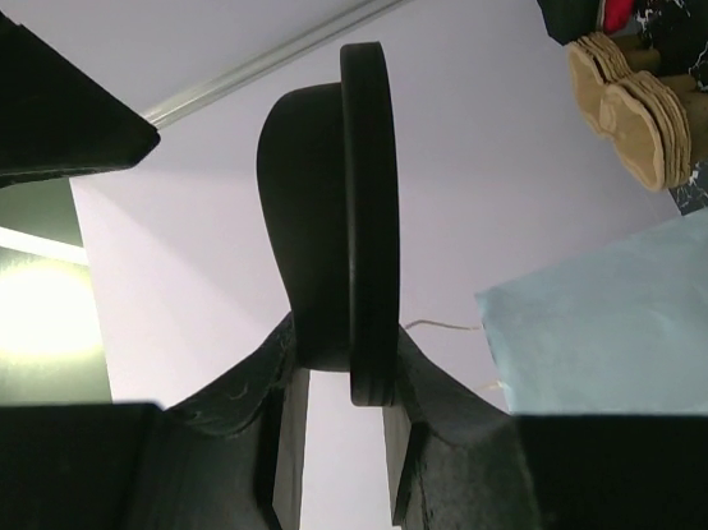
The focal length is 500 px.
What is the depth value of pixel x=244, y=522? Tell me briefly. -> The camera is 63 millimeters from pixel x=244, y=522.
Who is nearer to the camera, pixel x=63, y=363 or pixel x=642, y=136? Tell me briefly. -> Pixel x=642, y=136, I think.
What depth would a depth sensor at the camera report for pixel x=214, y=225? Tell me briefly. -> I'd say 843 millimeters.
How far from the camera would you say pixel x=31, y=230 is? Tell me briefly. -> It's about 1336 millimeters away.
How far away from the viewer does pixel x=344, y=519 sit? Tell me briefly. -> Pixel x=344, y=519 sits about 692 millimeters away.
Depth to pixel x=453, y=174, please. Tell me briefly. -> It's about 731 millimeters away.
what is distance between pixel x=344, y=519 and pixel x=453, y=174
Tell me briefly. -> ~514 millimeters
